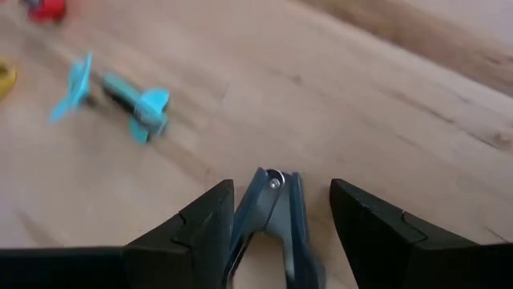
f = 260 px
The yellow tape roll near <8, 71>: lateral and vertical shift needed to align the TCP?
It needs 7.3 inches left and 1.6 inches up.
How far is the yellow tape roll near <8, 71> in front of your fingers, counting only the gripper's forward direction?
3.4 inches in the pointing direction.
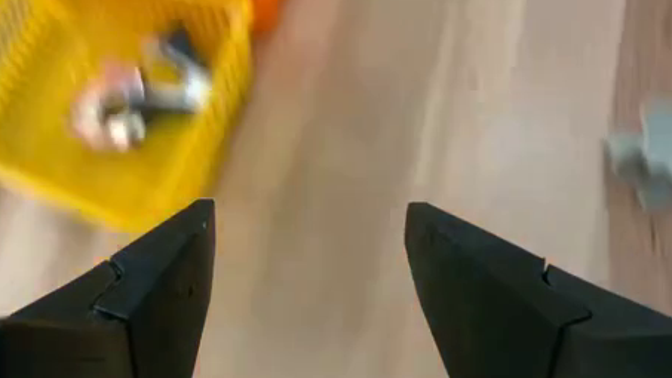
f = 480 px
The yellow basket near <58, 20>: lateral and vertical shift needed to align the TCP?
It needs 5.5 inches left and 1.2 inches up.
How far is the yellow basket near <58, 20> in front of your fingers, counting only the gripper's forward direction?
7.7 inches in the pointing direction.
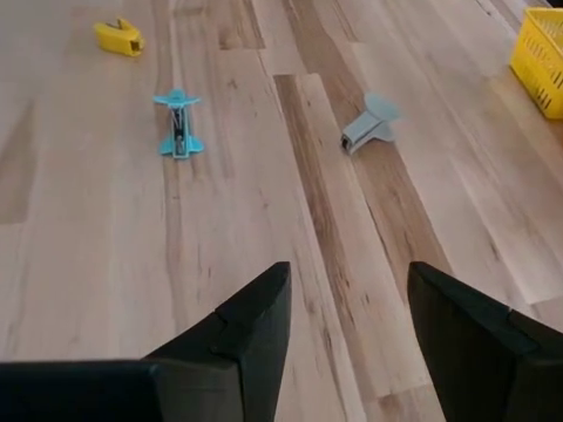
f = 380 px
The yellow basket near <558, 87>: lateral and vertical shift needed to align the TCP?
It needs 8.3 inches right and 1.6 inches up.
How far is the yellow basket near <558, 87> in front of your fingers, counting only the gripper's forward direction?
10.8 inches in the pointing direction.
